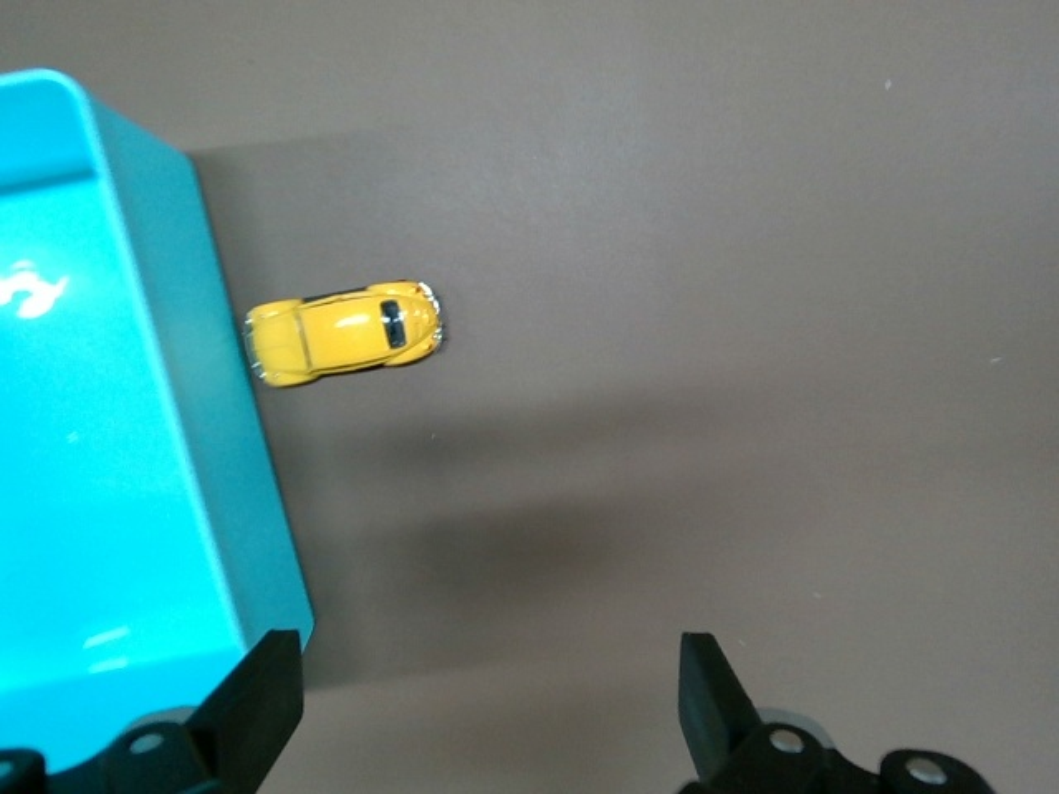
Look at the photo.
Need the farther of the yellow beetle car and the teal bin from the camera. the teal bin
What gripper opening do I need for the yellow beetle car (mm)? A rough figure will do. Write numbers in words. forty-three millimetres
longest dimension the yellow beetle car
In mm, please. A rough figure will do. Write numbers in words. one hundred ten millimetres
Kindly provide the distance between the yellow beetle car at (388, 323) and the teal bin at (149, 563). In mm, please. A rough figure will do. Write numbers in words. two hundred twenty-five millimetres
